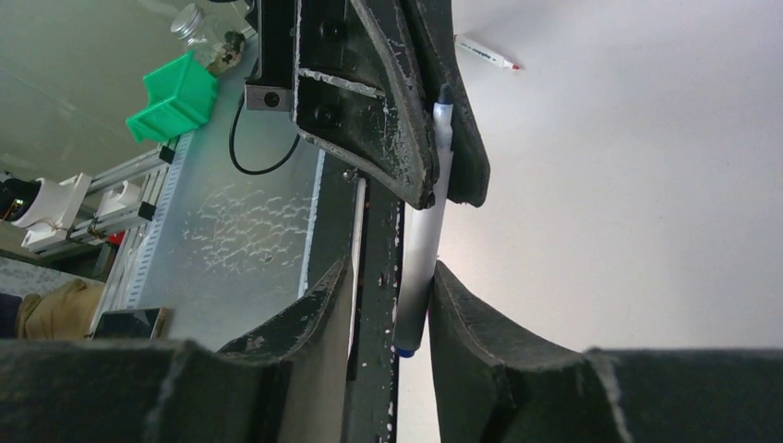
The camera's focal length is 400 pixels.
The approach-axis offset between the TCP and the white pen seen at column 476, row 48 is 382 millimetres.
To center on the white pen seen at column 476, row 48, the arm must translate right.
